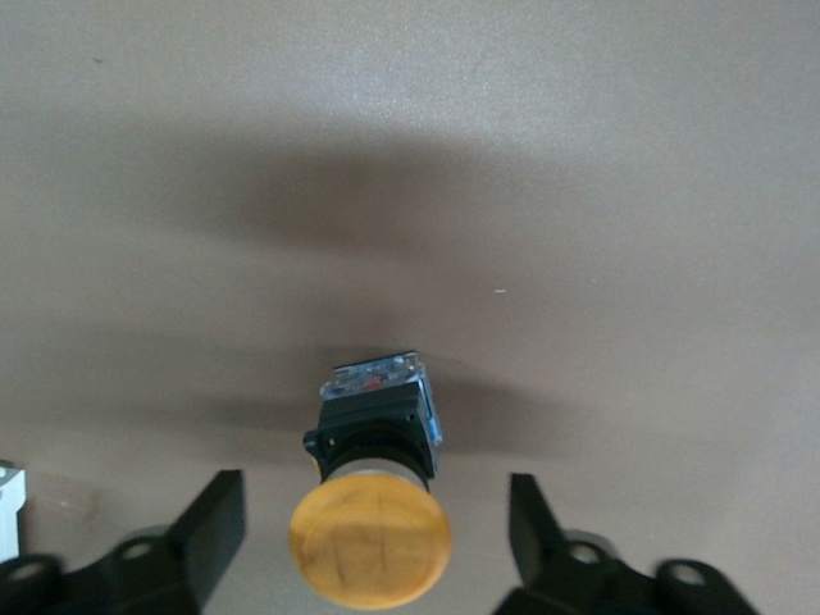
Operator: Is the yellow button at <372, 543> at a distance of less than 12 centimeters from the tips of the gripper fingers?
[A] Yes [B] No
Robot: A
